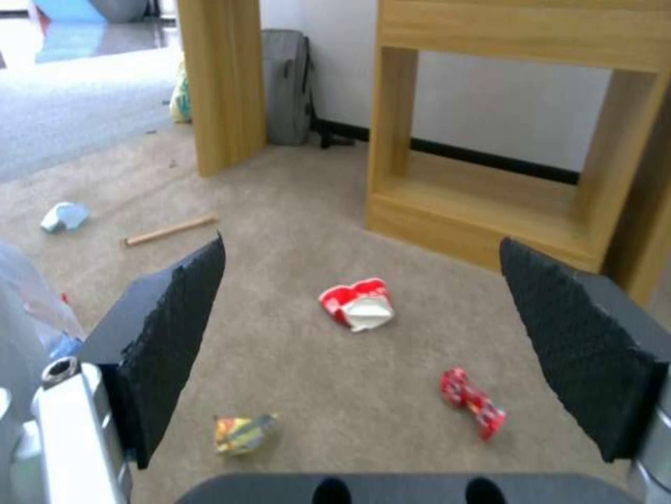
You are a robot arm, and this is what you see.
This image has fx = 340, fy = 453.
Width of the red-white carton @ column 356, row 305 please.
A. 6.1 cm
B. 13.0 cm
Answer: B. 13.0 cm
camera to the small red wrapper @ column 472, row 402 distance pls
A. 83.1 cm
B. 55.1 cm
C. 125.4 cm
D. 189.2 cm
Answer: B. 55.1 cm
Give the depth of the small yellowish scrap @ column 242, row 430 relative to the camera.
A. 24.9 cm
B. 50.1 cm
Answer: B. 50.1 cm
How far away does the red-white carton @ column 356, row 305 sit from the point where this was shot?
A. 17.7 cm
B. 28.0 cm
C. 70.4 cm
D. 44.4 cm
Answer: C. 70.4 cm
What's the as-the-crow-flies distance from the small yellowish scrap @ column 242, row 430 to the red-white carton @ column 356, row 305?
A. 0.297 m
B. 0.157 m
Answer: A. 0.297 m
